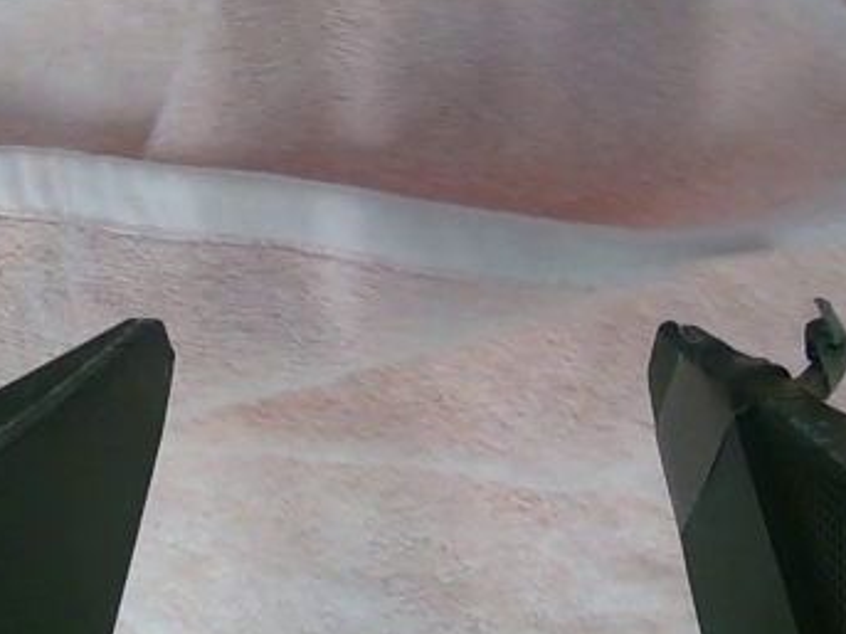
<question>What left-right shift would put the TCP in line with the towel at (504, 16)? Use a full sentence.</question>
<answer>Seen from the wrist camera, the towel is offset from the fingertips by 0.019 m to the right.</answer>
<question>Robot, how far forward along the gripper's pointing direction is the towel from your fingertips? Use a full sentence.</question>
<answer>For the fingertips to be even with the towel, the arm must advance 0.074 m.</answer>
